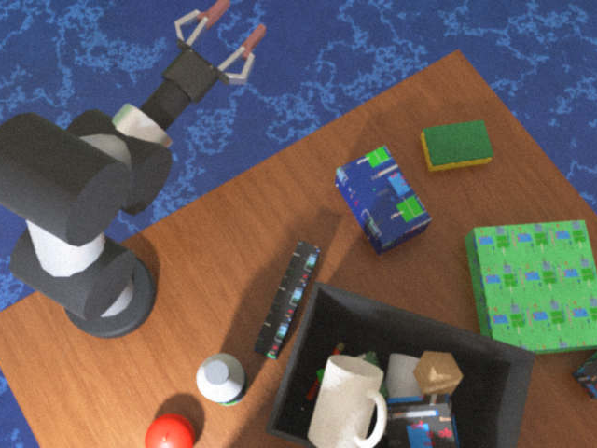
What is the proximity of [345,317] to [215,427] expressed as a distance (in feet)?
0.822

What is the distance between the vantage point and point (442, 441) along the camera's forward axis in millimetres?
805

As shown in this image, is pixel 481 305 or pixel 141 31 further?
pixel 141 31

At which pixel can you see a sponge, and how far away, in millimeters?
[456, 145], 1050 millimeters

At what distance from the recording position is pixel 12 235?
1.993 meters

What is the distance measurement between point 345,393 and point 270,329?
0.216 metres

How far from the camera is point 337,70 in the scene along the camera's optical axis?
7.241 feet

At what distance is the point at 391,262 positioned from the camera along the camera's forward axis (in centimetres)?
101.2

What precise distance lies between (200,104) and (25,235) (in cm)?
144.5

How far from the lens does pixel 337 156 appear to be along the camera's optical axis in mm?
1072

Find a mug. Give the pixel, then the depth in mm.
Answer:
[348, 405], 739 mm

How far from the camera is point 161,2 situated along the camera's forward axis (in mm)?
2288

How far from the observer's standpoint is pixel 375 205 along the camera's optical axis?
3.207 ft

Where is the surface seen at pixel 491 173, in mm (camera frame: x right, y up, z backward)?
(332, 87, -1066)

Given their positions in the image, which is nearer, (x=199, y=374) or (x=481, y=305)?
(x=199, y=374)

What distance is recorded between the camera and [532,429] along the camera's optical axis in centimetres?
92.9

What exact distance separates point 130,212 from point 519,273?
0.580 m

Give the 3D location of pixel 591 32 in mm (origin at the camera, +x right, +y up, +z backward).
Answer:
(1086, 710, -2279)
